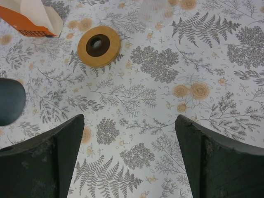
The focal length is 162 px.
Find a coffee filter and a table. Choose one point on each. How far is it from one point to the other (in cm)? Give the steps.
Coffee filter: pixel (154, 10), depth ≈ 43.3 cm
Table: pixel (206, 50), depth ≈ 37.8 cm
Offset in the image plane ≈ 16.7 cm
Depth offset = 43.3 − 37.8 = 5.5 cm
Total distance = √(offset in the image plane² + depth offset²) = √(16.7² + 5.5²) = 17.6 cm
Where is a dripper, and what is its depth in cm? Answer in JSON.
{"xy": [99, 46], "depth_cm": 42.5}
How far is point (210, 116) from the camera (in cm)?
34.1
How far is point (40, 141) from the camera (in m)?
0.09
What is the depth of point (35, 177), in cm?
7.4
